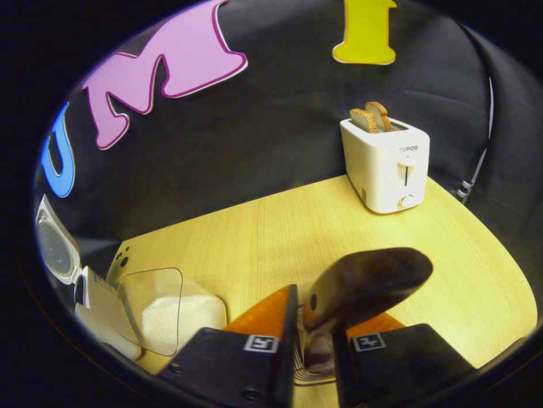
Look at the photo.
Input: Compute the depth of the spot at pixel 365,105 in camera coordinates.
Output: ~31.0 cm
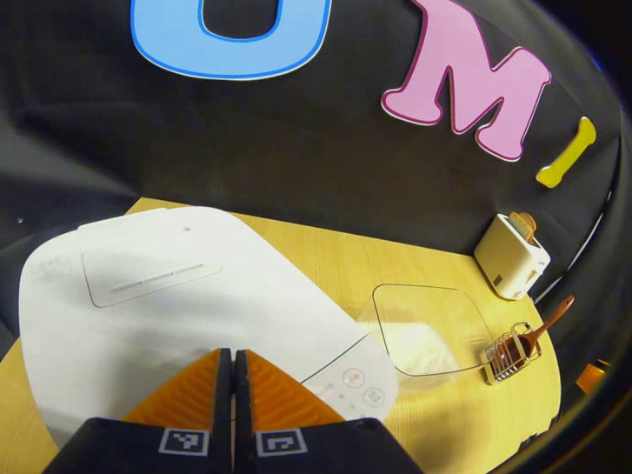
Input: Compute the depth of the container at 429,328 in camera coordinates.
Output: ~45.8 cm
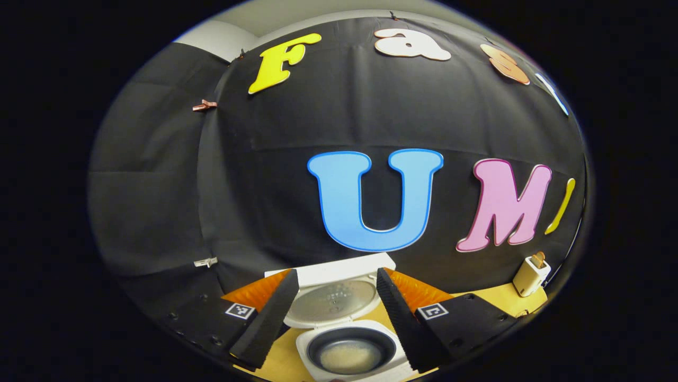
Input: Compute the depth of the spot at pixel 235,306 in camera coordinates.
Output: ~6.1 cm
